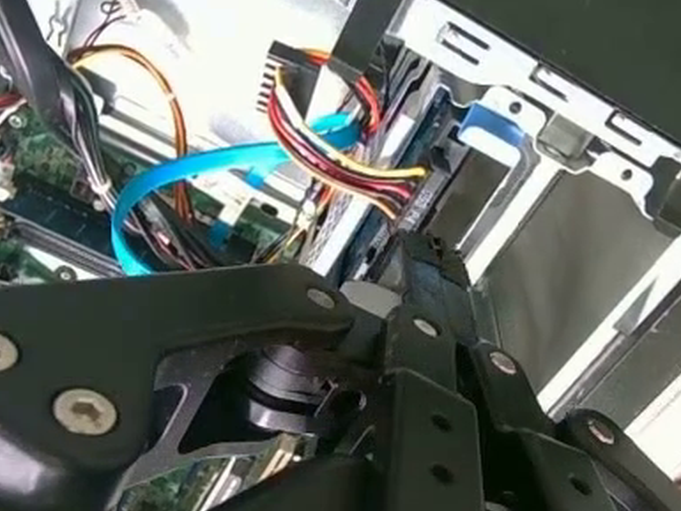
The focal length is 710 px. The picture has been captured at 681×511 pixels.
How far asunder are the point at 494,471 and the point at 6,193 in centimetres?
30.6

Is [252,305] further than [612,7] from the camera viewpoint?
No

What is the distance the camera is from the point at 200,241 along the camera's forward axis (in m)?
0.30

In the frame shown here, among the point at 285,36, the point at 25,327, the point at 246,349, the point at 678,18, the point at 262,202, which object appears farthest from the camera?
the point at 262,202

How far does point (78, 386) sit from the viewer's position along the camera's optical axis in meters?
0.07

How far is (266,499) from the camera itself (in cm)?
7.4

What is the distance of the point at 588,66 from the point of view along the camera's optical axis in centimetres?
15.9

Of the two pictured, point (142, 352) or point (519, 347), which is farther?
point (519, 347)

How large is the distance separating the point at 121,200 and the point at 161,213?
0.08 meters

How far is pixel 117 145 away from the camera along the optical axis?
0.36 metres

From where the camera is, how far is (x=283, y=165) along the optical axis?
36.1 centimetres

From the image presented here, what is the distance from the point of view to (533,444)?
9.7cm

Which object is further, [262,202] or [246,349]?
[262,202]

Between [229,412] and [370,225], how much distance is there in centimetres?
11.8

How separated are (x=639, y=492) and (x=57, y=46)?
0.27 m

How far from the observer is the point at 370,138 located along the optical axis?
25.6cm

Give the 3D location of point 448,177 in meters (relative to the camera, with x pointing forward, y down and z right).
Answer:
(0.193, -0.021, 0.029)

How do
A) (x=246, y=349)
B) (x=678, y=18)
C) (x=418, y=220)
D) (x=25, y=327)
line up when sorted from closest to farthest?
(x=25, y=327) < (x=246, y=349) < (x=678, y=18) < (x=418, y=220)

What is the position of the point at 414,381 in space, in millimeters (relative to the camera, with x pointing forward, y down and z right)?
(97, 18, 10)

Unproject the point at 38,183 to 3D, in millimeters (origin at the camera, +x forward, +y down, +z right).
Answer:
(360, -35, -150)

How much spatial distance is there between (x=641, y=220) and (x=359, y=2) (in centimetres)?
13.8

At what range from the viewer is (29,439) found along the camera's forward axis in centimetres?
6.4

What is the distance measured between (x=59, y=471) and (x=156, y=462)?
0.099 ft
